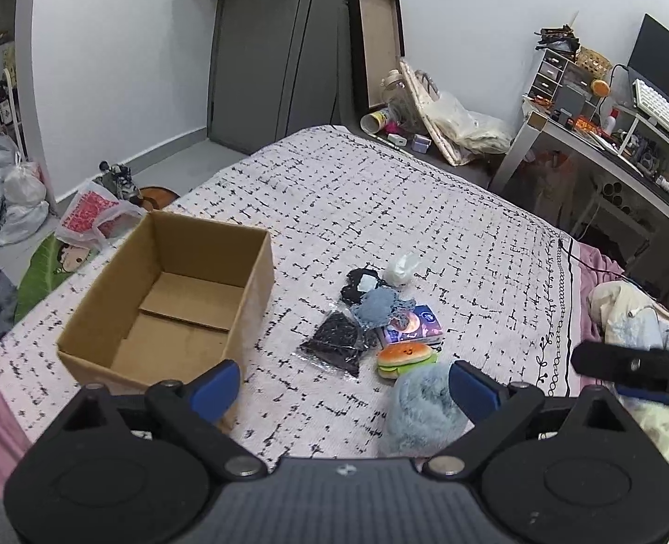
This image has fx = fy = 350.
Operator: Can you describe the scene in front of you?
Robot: I'm looking at a bed covered with a white sheet that has a black, script-like pattern. An empty, open cardboard box sits on the left, and a small group of items, including a toy burger and a fluffy grey-blue object, lies near the middle. Behind the bed are a grey door and a cluttered desk, and my gripper shows along the bottom.
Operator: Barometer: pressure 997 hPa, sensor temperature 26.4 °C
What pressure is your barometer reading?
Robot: 997 hPa
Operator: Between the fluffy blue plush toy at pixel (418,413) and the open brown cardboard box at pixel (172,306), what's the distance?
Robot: Approx. 28.4 centimeters
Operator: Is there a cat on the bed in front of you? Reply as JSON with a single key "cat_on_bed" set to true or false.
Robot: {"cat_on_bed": false}
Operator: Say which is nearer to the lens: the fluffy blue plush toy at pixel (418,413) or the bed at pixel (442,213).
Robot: The fluffy blue plush toy
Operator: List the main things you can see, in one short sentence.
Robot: I can see a bed, an open cardboard box, a toy burger, a fluffy grey-blue object, a bag of black items, a purple packet, a desk and a white keyboard.
